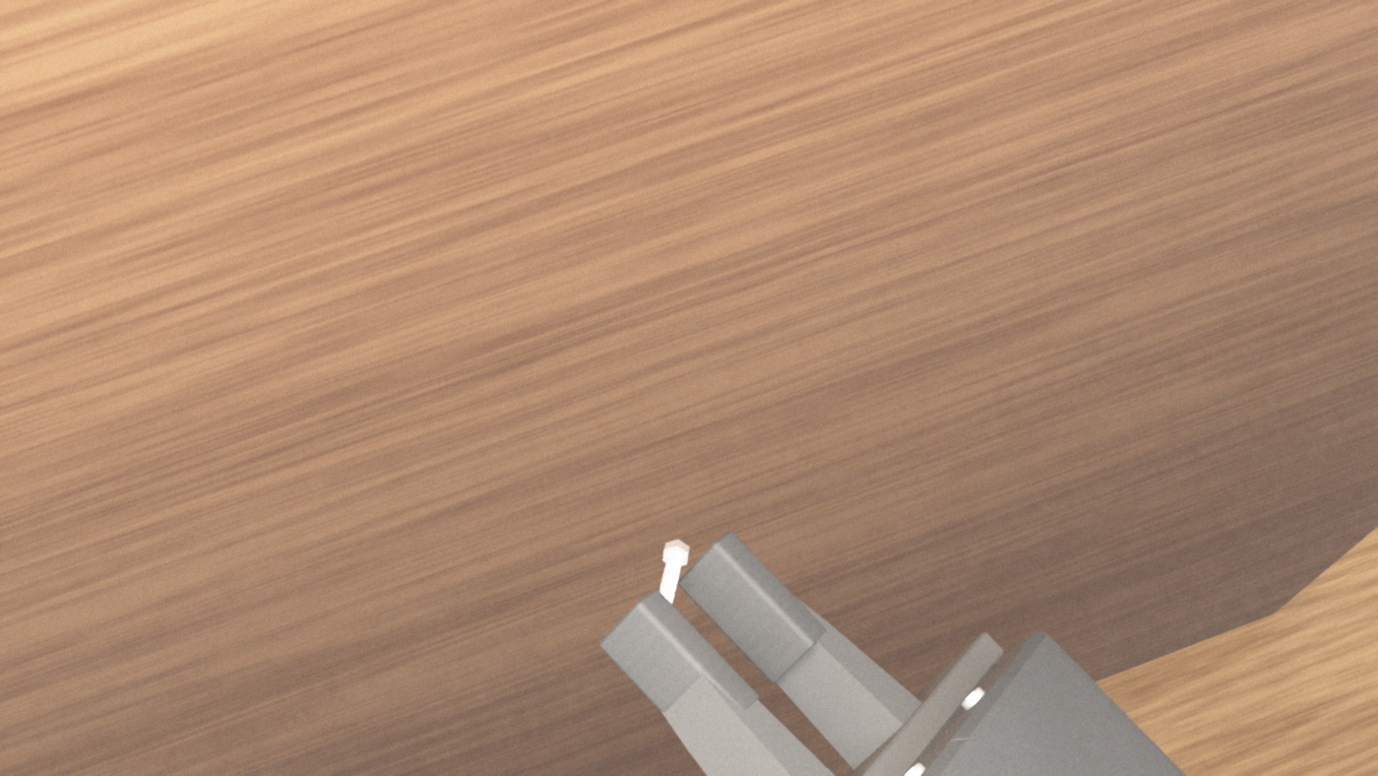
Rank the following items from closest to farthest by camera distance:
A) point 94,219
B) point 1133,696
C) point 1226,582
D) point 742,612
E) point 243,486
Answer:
point 94,219 < point 742,612 < point 243,486 < point 1226,582 < point 1133,696

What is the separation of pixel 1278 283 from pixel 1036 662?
0.329 meters

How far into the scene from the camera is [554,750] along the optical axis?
96.8 cm

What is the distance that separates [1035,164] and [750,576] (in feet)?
0.524

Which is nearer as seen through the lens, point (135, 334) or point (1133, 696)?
point (135, 334)

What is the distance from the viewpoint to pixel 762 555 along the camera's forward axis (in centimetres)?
76.6

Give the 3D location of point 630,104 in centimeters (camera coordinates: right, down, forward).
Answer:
(-1.1, -5.5, 39.3)

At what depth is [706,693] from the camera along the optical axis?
0.363 m

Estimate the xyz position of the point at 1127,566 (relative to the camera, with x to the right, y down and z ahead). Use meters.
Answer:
(0.235, 0.096, 1.089)

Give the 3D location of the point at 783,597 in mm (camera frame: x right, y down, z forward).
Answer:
(18, 41, 395)

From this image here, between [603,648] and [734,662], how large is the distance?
22.37 inches

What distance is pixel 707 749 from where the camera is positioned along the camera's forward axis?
1.197 feet

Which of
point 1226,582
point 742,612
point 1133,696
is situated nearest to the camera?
point 742,612

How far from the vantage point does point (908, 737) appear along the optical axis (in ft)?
1.249

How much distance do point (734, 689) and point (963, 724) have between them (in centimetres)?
4.2

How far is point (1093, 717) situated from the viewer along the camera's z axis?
391 millimetres

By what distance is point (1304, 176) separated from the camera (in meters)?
0.588

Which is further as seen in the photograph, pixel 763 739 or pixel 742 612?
pixel 742 612

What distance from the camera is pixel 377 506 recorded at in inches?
21.79

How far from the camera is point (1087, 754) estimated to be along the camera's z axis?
38.0cm

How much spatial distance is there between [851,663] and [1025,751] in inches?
1.61

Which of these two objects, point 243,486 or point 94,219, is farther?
point 243,486
